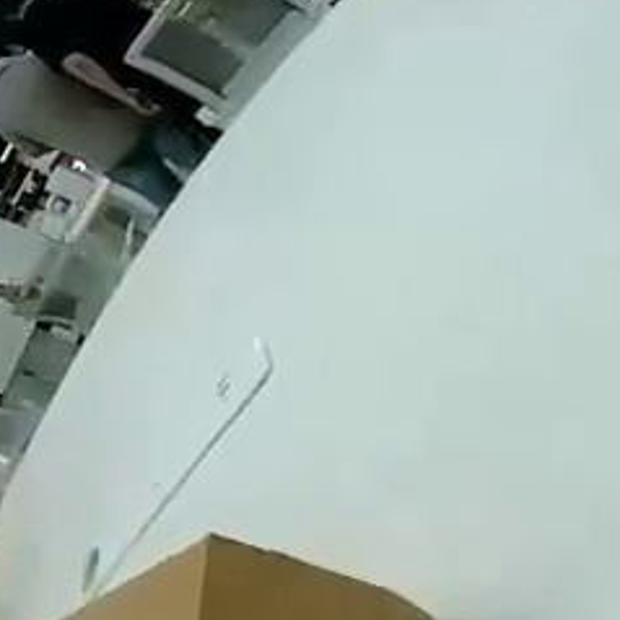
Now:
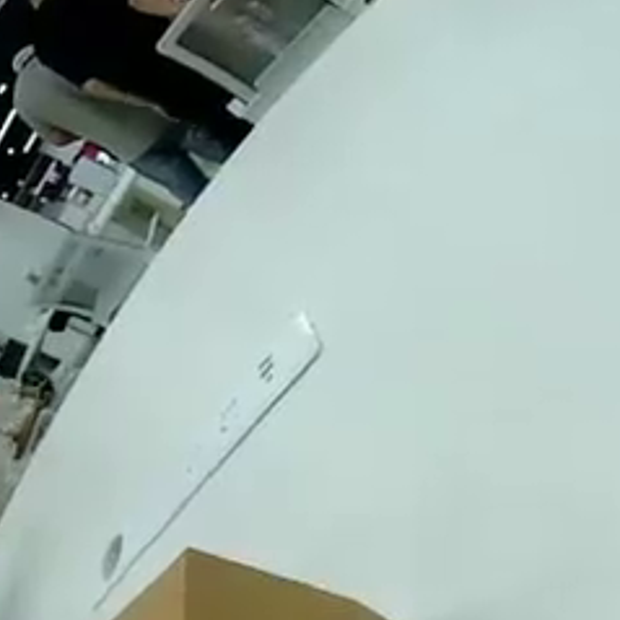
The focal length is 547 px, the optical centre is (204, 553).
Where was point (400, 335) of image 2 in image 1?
[342, 354]
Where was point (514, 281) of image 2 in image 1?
[445, 298]
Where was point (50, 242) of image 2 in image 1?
[29, 252]
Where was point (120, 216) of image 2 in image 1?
[96, 224]
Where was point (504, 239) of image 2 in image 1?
[438, 256]
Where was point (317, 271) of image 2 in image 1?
[271, 289]
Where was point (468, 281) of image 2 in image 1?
[403, 299]
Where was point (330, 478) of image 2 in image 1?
[279, 492]
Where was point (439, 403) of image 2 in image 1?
[374, 419]
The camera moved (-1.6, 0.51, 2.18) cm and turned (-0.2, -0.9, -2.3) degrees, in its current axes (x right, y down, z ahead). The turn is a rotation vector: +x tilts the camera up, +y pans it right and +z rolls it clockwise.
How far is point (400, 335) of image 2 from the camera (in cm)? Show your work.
Match in image 1: (342, 354)
Lens distortion: too large to triangulate
Estimated depth ≈ 23.4 cm
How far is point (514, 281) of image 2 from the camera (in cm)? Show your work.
Match in image 1: (445, 298)
Lens distortion: too large to triangulate
Estimated depth ≈ 17.8 cm
